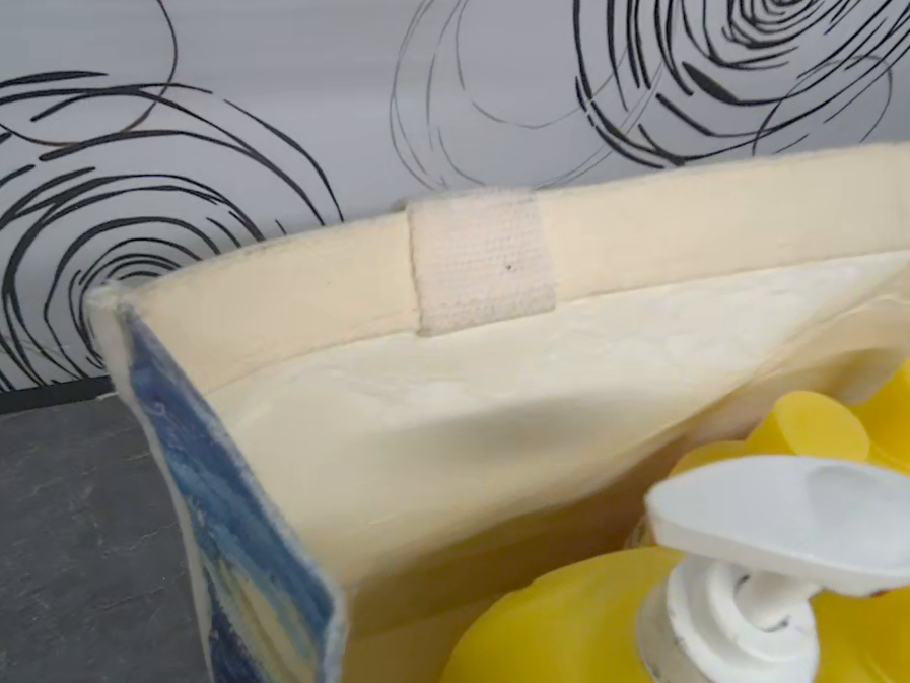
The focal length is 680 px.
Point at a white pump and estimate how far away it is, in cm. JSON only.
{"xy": [782, 527], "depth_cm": 12.1}
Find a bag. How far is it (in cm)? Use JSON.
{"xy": [417, 392], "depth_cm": 16.6}
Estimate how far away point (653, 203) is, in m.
0.181
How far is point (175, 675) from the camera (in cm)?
37.3
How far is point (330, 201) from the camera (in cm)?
48.5
